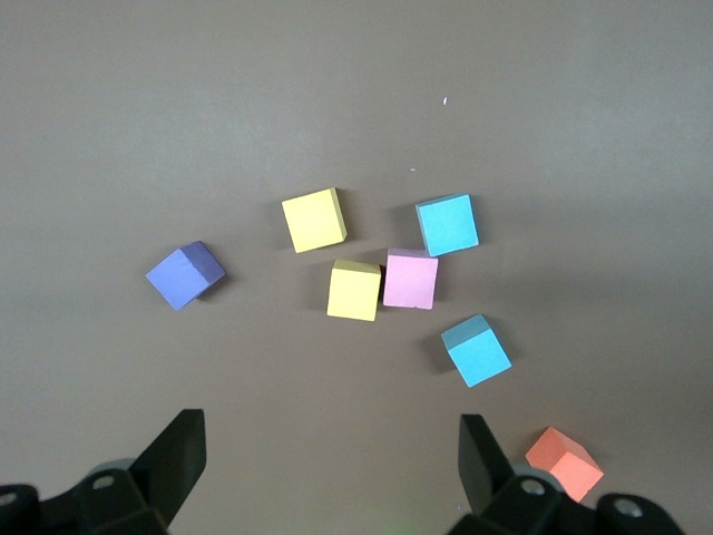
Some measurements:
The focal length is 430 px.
Is the light blue block at pixel [447, 220] positioned on the right of my jaws? yes
If the light blue block at pixel [447, 220] had to go to where the pink block at pixel [409, 287] is, what would the move be in the camera's left/right, up/down and forward/back directions? left 0.042 meters / down 0.079 meters / forward 0.020 meters
Which horizontal direction does the yellow block at pixel [315, 222] take toward the light blue block at pixel [447, 220] in this image, right or left? right
